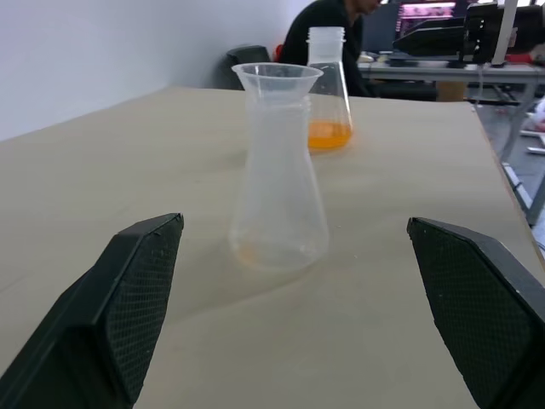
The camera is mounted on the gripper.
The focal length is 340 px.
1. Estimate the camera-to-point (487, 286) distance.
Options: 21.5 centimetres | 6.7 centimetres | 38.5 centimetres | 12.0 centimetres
6.7 centimetres
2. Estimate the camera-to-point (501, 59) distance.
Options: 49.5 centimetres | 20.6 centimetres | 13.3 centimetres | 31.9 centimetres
31.9 centimetres
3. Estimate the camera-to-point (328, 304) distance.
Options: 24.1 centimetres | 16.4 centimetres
24.1 centimetres
